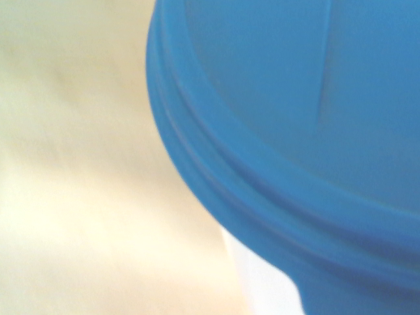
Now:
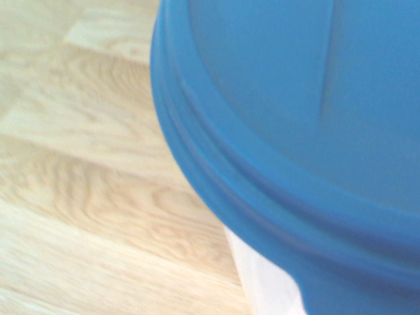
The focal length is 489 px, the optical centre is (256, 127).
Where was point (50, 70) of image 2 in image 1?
out of view
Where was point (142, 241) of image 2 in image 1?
out of view
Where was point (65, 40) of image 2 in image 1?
out of view
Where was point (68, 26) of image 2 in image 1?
out of view
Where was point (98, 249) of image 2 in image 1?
out of view
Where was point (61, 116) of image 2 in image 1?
out of view
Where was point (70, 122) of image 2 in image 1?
out of view
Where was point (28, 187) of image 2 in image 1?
out of view
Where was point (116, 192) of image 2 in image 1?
out of view
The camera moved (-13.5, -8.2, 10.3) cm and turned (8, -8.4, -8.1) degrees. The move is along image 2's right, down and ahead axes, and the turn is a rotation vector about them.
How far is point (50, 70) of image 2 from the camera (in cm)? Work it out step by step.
In image 1: out of view, so can't triangulate
Depth ~ 40.1 cm
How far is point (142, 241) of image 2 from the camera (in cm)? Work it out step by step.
In image 1: out of view, so can't triangulate
Depth ~ 32.6 cm
